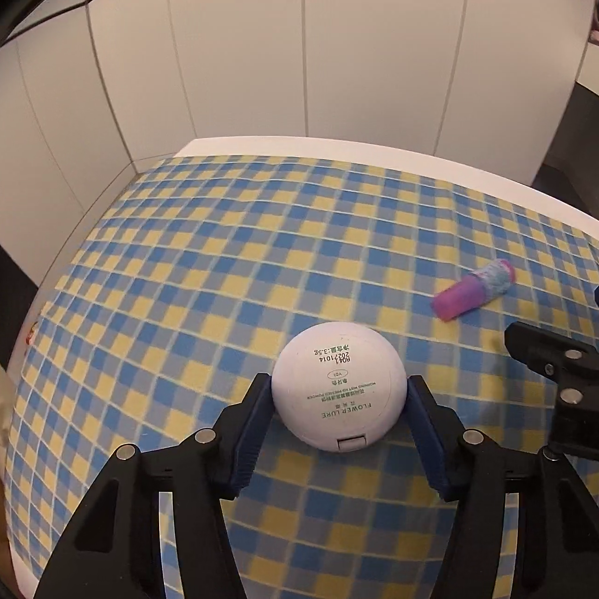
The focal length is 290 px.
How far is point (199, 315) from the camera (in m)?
0.14
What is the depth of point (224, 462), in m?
0.07
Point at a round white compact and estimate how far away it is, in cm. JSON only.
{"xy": [339, 390], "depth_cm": 11.0}
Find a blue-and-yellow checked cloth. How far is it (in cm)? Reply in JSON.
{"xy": [228, 273], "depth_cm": 15.9}
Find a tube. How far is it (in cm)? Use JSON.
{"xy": [473, 290], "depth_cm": 13.9}
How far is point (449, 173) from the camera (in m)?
0.22
